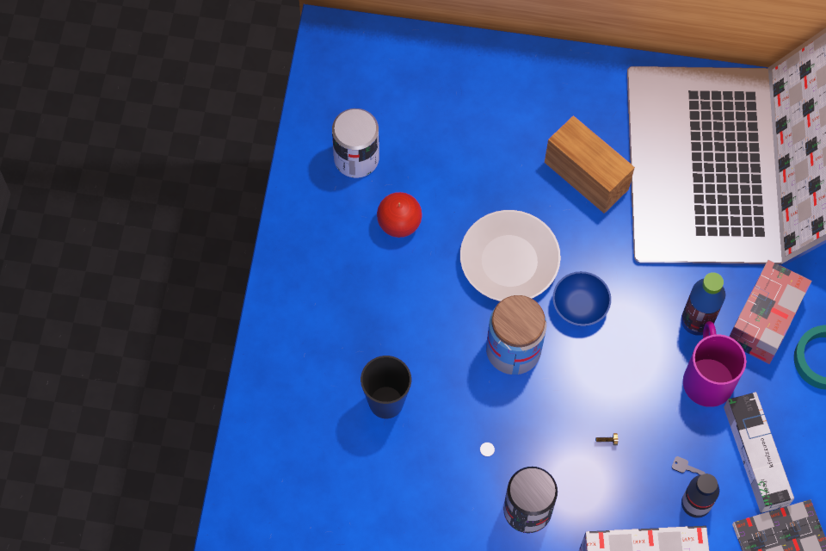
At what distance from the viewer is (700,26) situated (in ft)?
9.940

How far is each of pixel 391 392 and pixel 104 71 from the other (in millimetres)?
1300

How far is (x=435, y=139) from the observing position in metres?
3.033

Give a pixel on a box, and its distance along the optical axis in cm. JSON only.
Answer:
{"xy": [758, 452], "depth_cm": 278.8}

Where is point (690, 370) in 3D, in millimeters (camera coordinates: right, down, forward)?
(422, 145, 2803)

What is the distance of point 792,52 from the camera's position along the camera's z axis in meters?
3.024

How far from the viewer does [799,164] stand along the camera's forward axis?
294.7 cm

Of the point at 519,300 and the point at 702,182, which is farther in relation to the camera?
the point at 702,182

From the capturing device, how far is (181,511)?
3.474 metres

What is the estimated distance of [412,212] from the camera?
9.561ft

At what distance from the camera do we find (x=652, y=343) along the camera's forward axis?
2.898 m

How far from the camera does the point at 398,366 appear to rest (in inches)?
109.64

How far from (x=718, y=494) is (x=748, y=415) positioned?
0.500ft

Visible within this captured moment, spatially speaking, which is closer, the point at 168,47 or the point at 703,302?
the point at 703,302

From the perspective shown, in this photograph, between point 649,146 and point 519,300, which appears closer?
point 519,300

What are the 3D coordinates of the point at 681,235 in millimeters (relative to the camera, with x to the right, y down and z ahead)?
(432, -64, 2957)

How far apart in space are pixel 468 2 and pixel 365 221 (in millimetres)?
417

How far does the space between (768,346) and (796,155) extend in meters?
0.335
